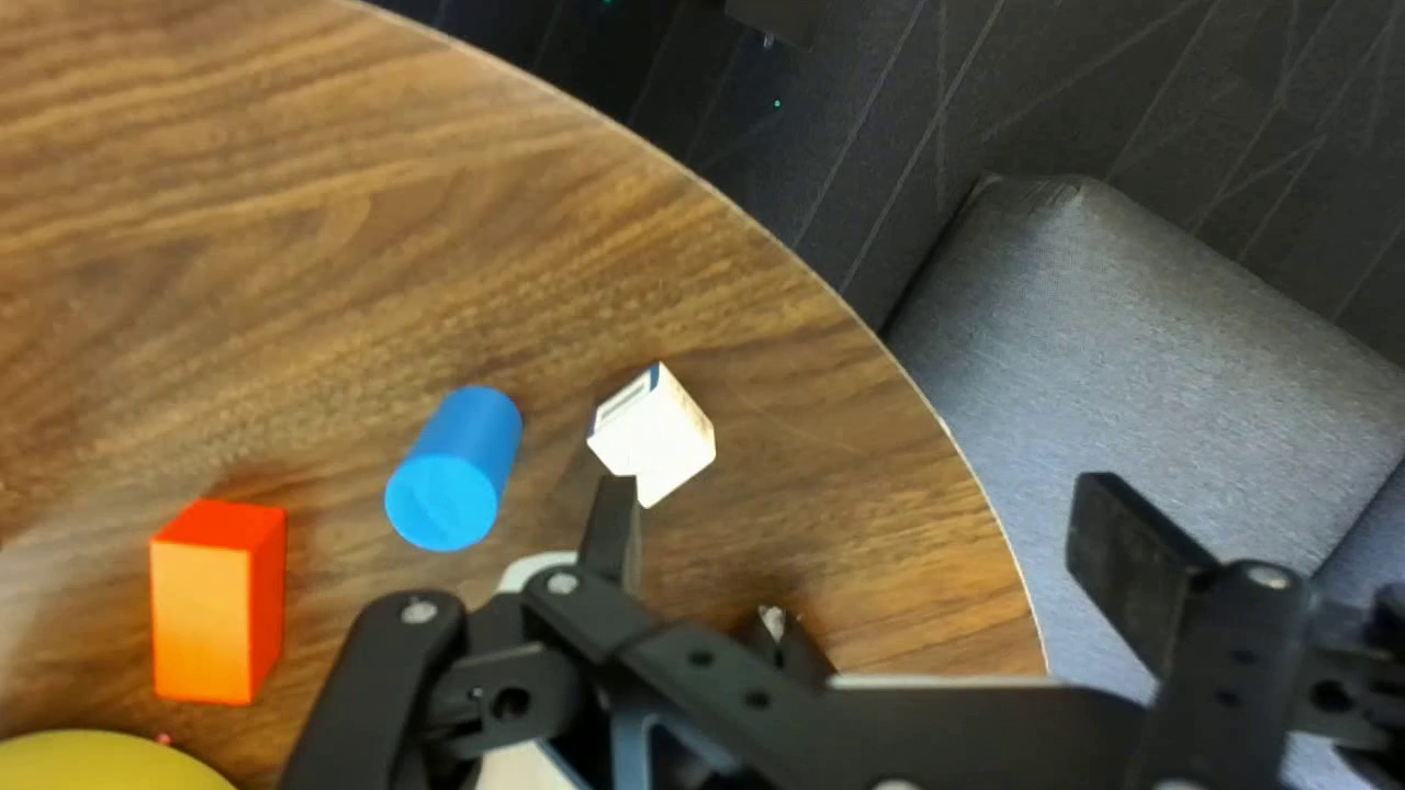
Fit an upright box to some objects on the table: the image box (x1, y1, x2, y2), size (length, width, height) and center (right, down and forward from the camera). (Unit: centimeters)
blue cylinder: [384, 386, 522, 552]; [3.1, 2.9, 6.0]; [-7.2, 1.8, 24.6] cm
orange rectangular block: [149, 499, 286, 704]; [6.0, 3.3, 3.1]; [-16.0, 6.7, 27.3] cm

